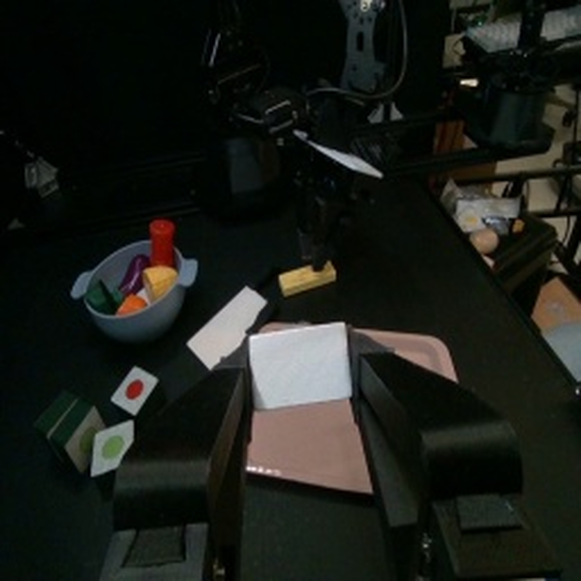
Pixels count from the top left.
The distance from the camera to the spot at x=234, y=87 is 455mm.
The spot at x=239, y=182 has a depth from the camera of 627mm.
Straight-line distance, the spot at x=359, y=191 to the spot at x=373, y=155: 329mm.
From where the picture was taken, the spot at x=407, y=96 is about 795mm away.
As for the spot at x=214, y=48 and the spot at x=373, y=155, the farther away is the spot at x=373, y=155.
Measured from the camera, the spot at x=359, y=191 is 391mm away.
A string stretched from the spot at x=214, y=48 to the spot at x=407, y=96 would measure 506mm.
